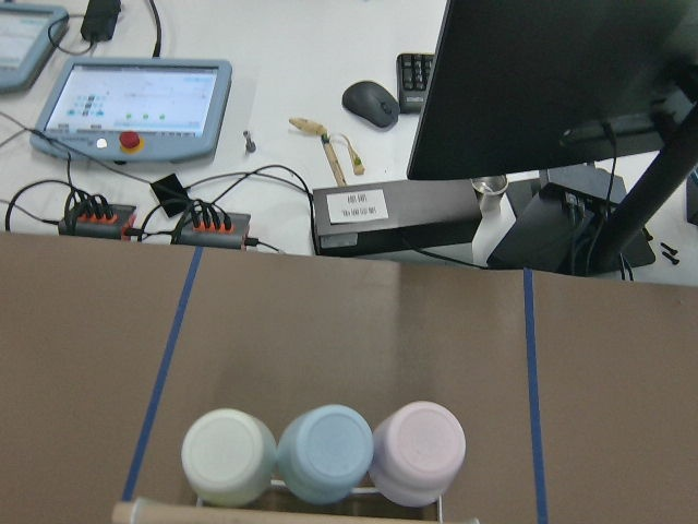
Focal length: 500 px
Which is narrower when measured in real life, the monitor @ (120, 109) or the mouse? The mouse.
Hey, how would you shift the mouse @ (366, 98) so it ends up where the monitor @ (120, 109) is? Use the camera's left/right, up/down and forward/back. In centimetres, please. Left by 40.7 centimetres, down by 2.2 centimetres, back by 1.3 centimetres.
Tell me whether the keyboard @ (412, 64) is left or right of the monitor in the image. Right.
